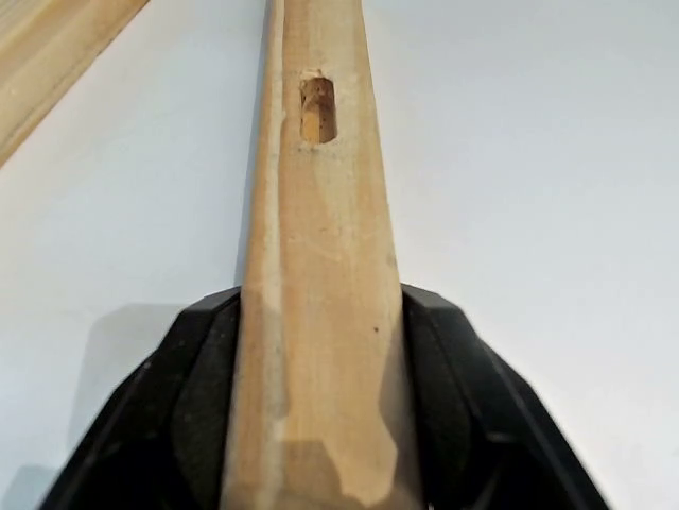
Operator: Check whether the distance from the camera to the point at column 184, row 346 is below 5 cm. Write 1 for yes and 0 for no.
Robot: 0
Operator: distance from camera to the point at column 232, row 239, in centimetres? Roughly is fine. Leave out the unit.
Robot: 12
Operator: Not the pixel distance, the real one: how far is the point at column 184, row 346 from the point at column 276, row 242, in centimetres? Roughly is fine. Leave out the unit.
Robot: 4
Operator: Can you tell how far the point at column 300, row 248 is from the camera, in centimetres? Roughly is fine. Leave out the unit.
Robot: 9
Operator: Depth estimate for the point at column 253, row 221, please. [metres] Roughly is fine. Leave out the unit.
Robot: 0.10
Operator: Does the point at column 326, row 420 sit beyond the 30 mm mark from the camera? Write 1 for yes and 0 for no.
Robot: 1
